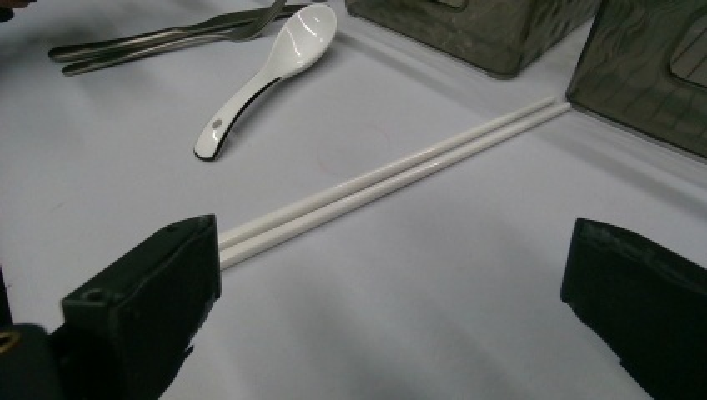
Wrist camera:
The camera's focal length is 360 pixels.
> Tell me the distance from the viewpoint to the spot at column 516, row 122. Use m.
0.189
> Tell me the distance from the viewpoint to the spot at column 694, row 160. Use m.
0.159
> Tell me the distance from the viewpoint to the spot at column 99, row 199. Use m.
0.194
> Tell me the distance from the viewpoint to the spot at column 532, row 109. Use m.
0.191
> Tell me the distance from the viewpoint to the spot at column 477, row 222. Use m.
0.155
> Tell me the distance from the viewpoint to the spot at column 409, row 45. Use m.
0.244
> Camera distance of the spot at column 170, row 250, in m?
0.069
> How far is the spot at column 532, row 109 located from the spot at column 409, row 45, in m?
0.096
